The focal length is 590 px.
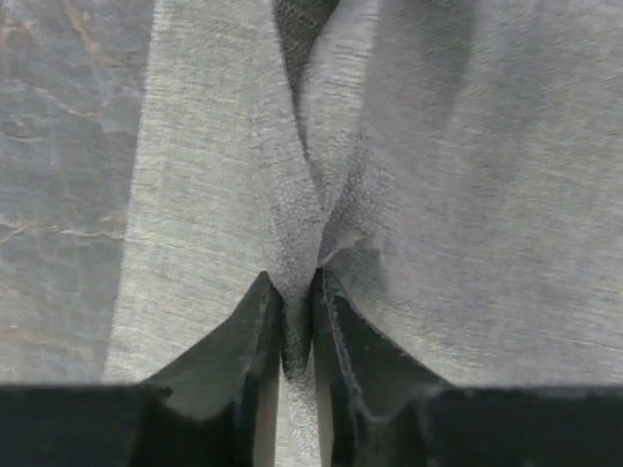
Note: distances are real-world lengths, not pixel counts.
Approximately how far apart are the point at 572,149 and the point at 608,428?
136 mm

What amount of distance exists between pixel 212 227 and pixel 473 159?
0.274 feet

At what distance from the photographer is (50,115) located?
188mm

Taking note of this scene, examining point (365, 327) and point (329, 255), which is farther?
point (329, 255)

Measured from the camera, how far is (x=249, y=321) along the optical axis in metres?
0.107

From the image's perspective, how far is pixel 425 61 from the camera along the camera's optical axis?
0.507 feet

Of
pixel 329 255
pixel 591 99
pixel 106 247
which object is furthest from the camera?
pixel 106 247

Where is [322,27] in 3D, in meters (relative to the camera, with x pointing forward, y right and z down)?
(0.147, 0.003, -0.052)

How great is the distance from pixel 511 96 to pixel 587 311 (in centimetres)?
6.6

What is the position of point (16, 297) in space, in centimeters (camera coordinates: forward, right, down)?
(21.8, -11.1, 2.4)

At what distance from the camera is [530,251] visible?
0.545 feet

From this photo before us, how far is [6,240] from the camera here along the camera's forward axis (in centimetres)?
21.0

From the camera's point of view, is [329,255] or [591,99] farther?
[329,255]

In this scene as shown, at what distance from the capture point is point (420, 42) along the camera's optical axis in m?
0.153

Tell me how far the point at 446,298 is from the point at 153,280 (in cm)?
9.8

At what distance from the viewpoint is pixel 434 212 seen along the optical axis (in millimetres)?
168

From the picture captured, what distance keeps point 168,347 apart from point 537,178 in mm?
135

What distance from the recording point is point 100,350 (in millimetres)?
217

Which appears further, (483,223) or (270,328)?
(483,223)

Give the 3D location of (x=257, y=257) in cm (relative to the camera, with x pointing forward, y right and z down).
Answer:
(18.9, -1.7, 0.7)

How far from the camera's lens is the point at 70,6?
0.571 feet

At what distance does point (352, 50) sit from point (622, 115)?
7.2 cm

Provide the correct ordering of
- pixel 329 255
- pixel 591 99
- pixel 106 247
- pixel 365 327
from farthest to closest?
pixel 106 247, pixel 329 255, pixel 591 99, pixel 365 327
